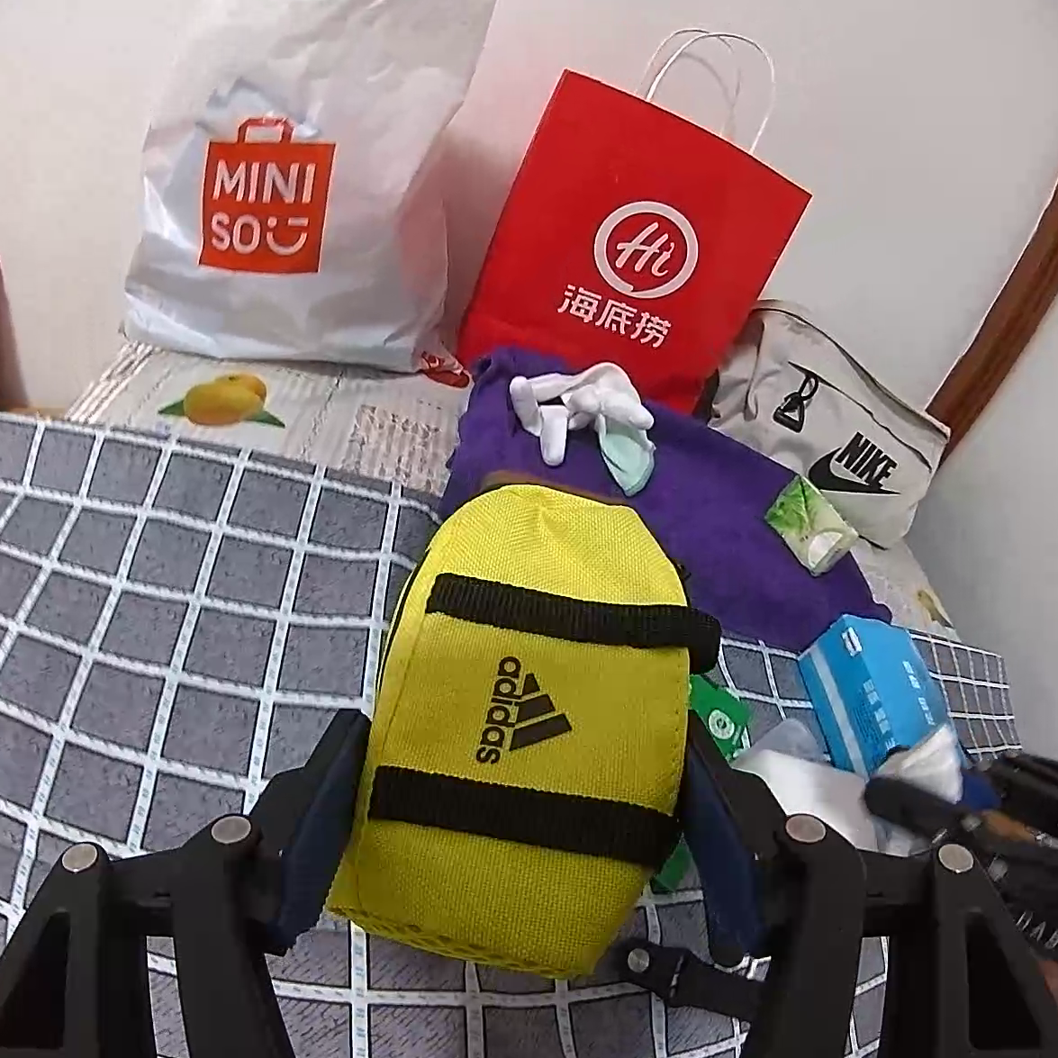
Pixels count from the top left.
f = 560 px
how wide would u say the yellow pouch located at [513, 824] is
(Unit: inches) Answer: 2.5
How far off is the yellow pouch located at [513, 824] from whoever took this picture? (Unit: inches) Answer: 3.8
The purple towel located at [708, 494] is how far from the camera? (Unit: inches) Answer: 17.8
